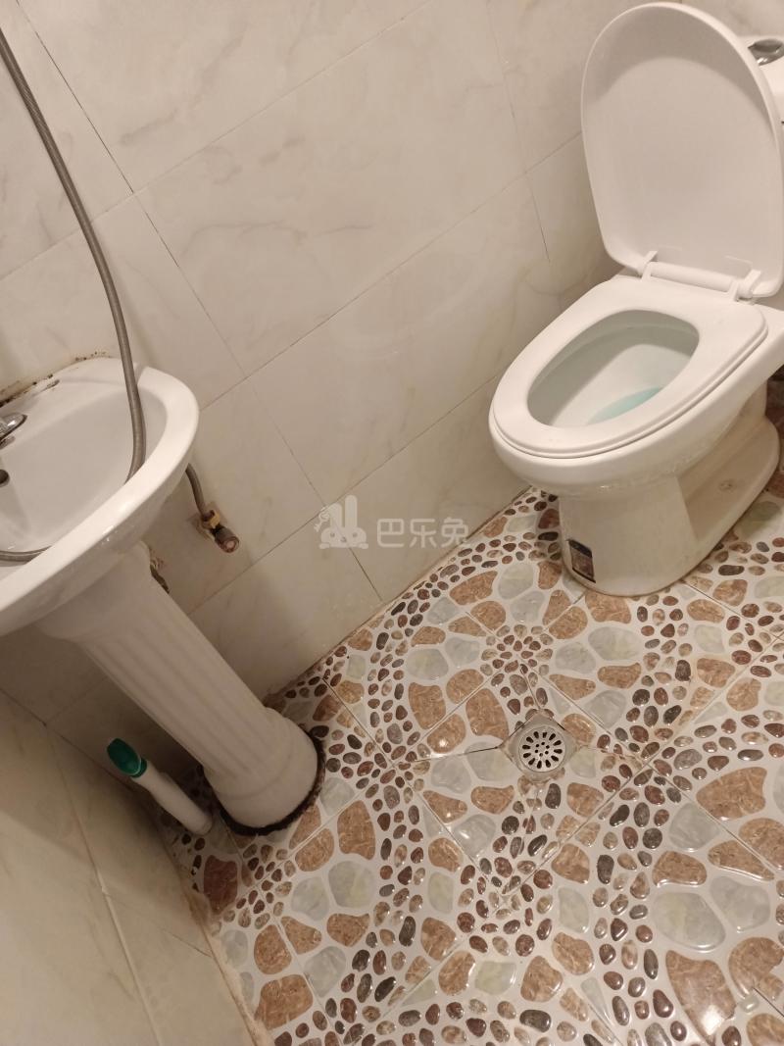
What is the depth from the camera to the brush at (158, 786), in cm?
131.0
